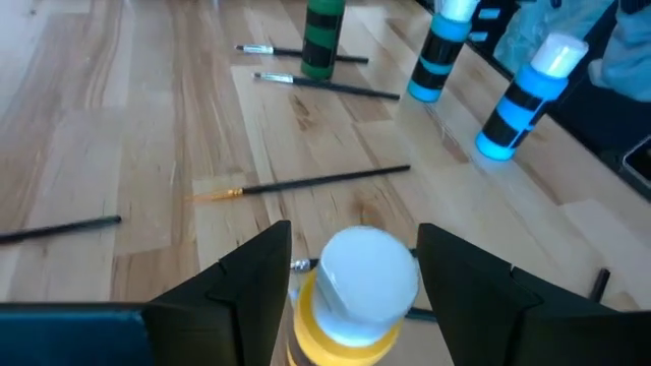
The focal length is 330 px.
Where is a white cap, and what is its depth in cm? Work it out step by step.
Position in the image: (561, 52)
Edges: (547, 74), (571, 37)
Span in the image = √((571 - 547)² + (74 - 37)²) = 44 px
True span ≈ 2.9 cm
Distance = focal length · true span / span in the image = 330 · 2.9 / 44 = 21.8 cm
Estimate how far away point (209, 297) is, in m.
0.061
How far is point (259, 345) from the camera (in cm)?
7.3
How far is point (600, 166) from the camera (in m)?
0.302
